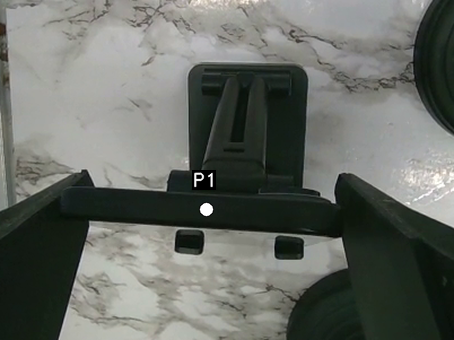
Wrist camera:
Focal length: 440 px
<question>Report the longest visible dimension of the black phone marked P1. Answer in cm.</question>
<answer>roughly 6.9 centimetres</answer>
